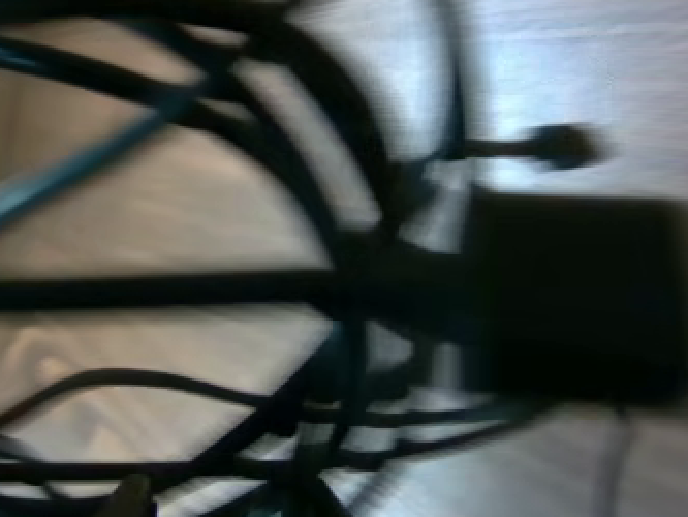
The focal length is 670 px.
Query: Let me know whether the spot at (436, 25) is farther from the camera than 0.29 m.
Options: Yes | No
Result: Yes
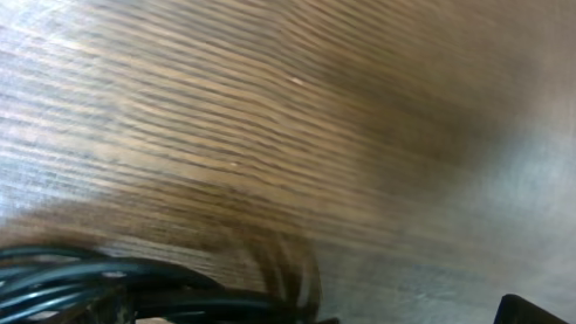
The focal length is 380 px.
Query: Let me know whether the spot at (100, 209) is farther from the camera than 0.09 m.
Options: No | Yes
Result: Yes
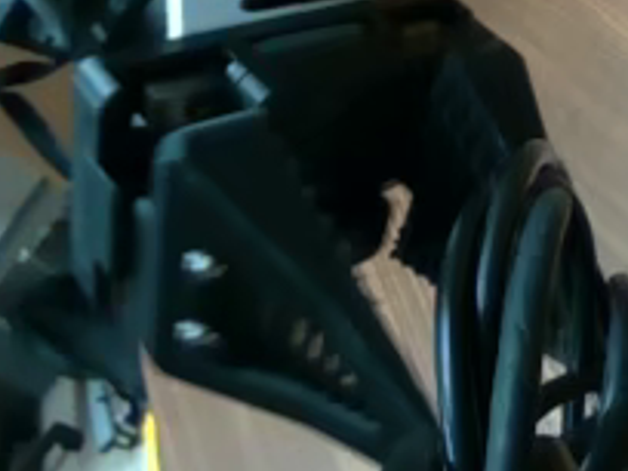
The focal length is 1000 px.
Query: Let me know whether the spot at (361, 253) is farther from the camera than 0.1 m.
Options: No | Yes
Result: Yes
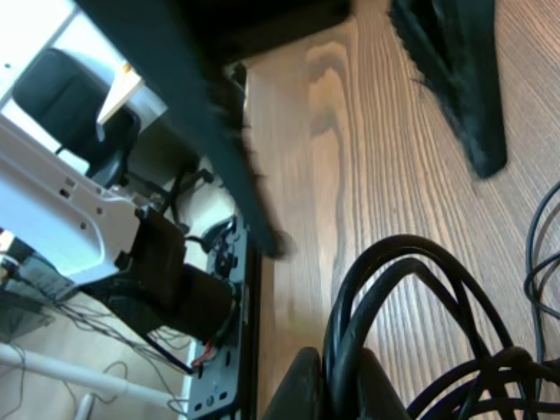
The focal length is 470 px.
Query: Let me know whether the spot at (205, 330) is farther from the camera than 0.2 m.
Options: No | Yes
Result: Yes
